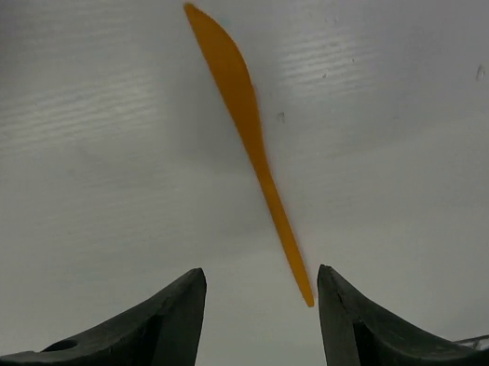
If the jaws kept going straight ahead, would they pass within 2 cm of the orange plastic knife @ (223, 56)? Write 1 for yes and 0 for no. 0
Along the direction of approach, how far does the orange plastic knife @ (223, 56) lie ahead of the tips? 2.6 in
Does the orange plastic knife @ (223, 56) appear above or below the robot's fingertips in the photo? above
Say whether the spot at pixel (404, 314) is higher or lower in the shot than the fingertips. lower
